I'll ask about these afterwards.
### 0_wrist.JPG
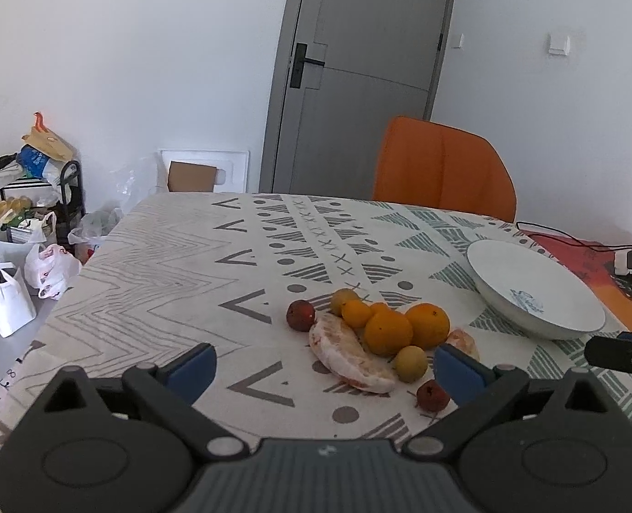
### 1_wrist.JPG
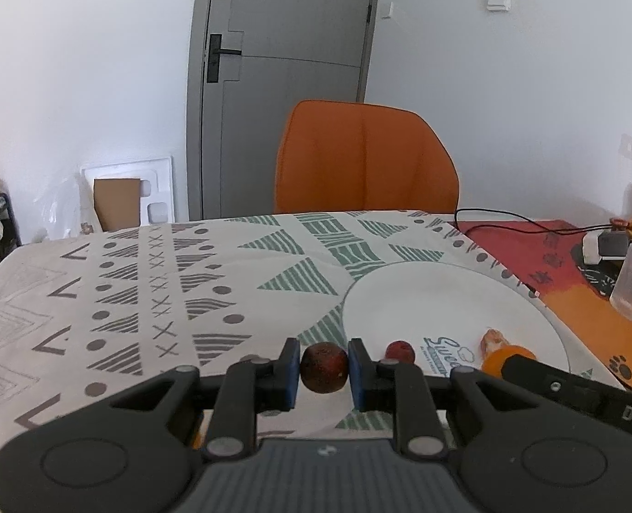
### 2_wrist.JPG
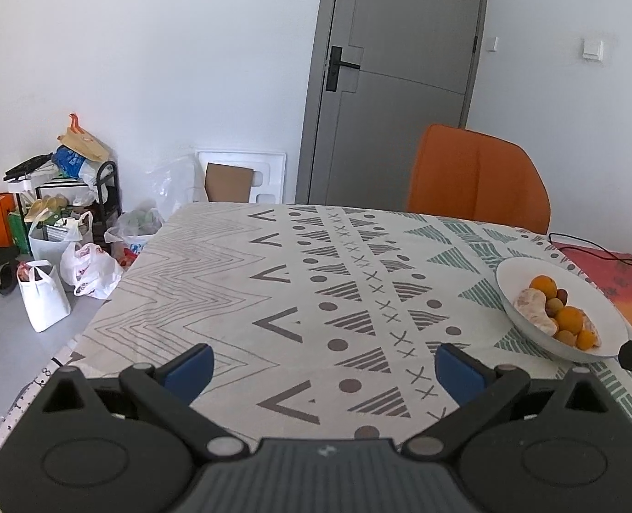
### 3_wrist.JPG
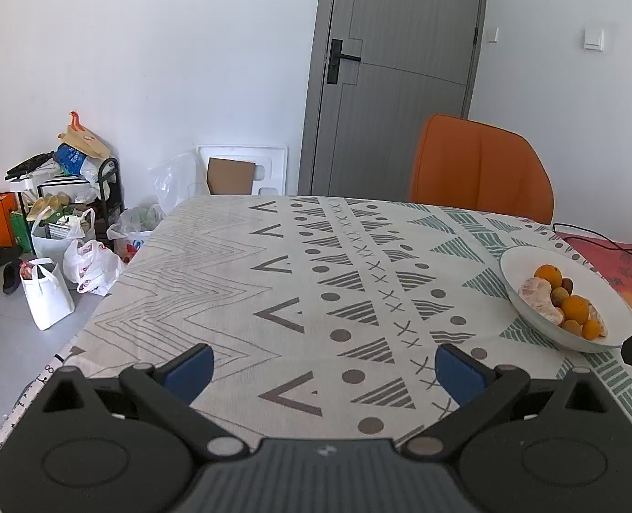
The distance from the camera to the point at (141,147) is 158.0 cm.
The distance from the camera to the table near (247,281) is 34.9 cm.
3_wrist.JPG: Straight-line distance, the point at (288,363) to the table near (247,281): 11.7 cm.
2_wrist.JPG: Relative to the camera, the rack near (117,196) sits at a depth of 165.3 cm.
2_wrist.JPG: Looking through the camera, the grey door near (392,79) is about 155.5 cm away.
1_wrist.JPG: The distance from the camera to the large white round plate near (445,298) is 32.6 cm.
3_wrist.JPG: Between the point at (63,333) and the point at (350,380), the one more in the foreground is the point at (350,380).
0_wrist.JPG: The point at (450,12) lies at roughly 144.6 cm from the camera.
